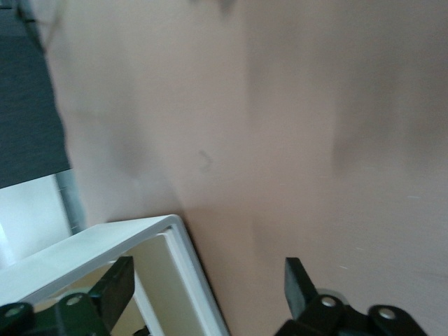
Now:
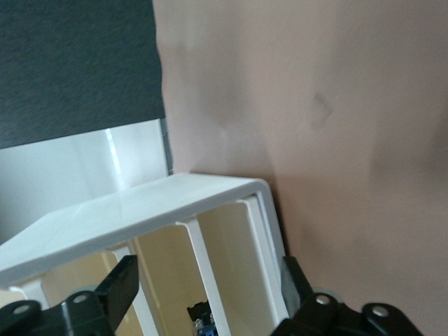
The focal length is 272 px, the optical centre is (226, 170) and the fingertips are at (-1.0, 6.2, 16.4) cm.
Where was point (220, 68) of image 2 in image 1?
[128, 132]
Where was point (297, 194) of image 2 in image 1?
[202, 221]
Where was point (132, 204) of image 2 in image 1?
[57, 258]
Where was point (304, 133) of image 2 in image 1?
[198, 176]
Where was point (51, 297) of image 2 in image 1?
out of view
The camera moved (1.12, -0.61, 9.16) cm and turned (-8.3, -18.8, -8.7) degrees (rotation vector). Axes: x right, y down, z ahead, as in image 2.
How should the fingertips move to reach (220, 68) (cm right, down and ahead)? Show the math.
Match in image 1: (128, 132)
Lens distortion: small
Without the rotation = (128, 132) rotated by (8.3, 18.8, 8.7) degrees = (229, 86)
Shift in y = 86 - 68 = 18 px
Pixels from centre = 86 - 170 = -84 px
Depth = (focal length * move down - pixels from centre * move ahead) / shift = (272 * (-0.61) - (-84) * 9.16) / 18 = (-165.92 - (-769.44)) / 18 = 603.52 / 18 = 33.5 cm
Right of the camera = (x - centre x) * depth / focal length = (220 - 226) * 33.5 / 272 = -0.7 cm
Down from the camera = (y - centre y) * depth / focal length = (68 - 170) * 33.5 / 272 = -12.6 cm
From the fingertips = (right, down, depth) - fingertips = (-0.7, -12.6, 33.5) - (-1.0, 6.2, 16.4) = (0.3, -18.8, 17.1) cm
Between the fingers? no
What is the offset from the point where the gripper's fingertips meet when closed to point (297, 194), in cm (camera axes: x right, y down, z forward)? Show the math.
Match in image 1: (202, 221)
Lens distortion: small
Without the rotation = (202, 221) rotated by (8.3, 18.8, 8.7) degrees = (287, 184)
Shift in x = 287 - 297 = -10 px
Pixels from centre = 287 - 226 = 61 px
Depth = (focal length * move right - pixels from centre * move ahead) / shift = (272 * 1.12 - 61 * 9.16) / (-10) = (304.64 - 558.76) / (-10) = -254.12 / (-10) = 25.4 cm
Right of the camera = (x - centre x) * depth / focal length = (297 - 226) * 25.4 / 272 = 6.6 cm
Down from the camera = (y - centre y) * depth / focal length = (194 - 170) * 25.4 / 272 = 2.2 cm
From the fingertips = (right, down, depth) - fingertips = (6.6, 2.2, 25.4) - (-1.0, 6.2, 16.4) = (7.6, -4.0, 9.0) cm
Between the fingers? no
